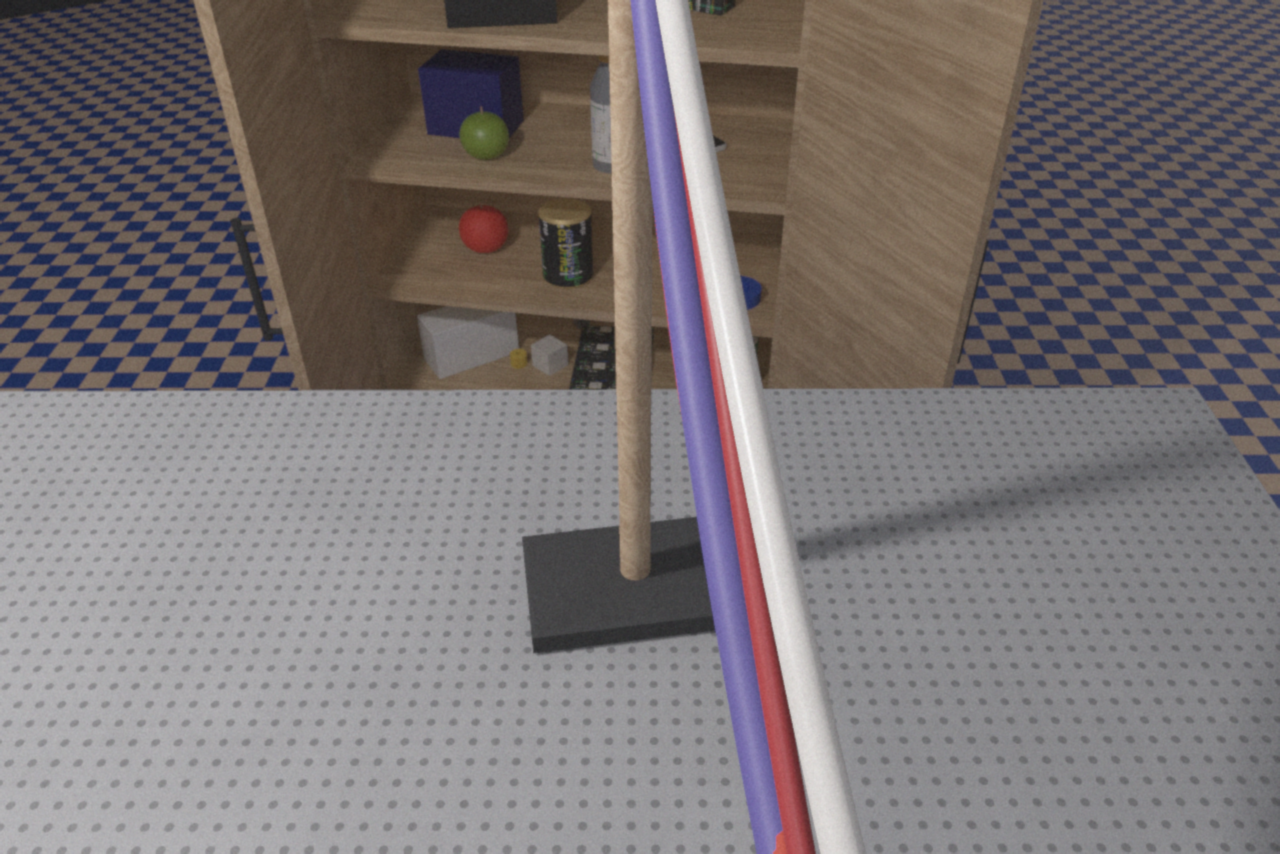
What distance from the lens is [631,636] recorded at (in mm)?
483

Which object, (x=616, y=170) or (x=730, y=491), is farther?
(x=616, y=170)

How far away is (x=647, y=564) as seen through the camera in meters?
0.49

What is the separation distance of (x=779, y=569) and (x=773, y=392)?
43.5cm

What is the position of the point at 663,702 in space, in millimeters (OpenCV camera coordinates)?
(10, 123, 461)

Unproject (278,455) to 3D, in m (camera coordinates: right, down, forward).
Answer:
(-0.207, 0.016, 0.590)

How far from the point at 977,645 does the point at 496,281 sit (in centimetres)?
113.2

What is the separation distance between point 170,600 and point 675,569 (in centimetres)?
24.8

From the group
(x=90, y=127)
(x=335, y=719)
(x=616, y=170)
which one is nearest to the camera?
(x=616, y=170)

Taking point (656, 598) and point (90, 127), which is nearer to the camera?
point (656, 598)

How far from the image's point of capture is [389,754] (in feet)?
1.45

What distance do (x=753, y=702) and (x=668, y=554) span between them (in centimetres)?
26.3

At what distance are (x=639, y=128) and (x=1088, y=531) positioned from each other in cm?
34.1

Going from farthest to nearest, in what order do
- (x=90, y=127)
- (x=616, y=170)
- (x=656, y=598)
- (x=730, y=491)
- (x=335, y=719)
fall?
(x=90, y=127) → (x=656, y=598) → (x=335, y=719) → (x=616, y=170) → (x=730, y=491)

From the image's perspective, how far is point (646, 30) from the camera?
288mm

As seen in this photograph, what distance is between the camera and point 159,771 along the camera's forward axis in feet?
1.43

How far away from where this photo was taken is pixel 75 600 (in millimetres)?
508

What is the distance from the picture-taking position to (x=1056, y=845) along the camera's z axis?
0.41 m

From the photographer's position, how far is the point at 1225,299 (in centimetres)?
183.9

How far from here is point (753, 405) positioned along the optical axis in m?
0.22

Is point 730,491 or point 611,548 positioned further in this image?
point 611,548

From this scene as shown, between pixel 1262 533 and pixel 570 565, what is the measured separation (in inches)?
14.24

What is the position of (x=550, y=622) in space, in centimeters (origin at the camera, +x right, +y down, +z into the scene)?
(-4.1, 9.0, 47.7)
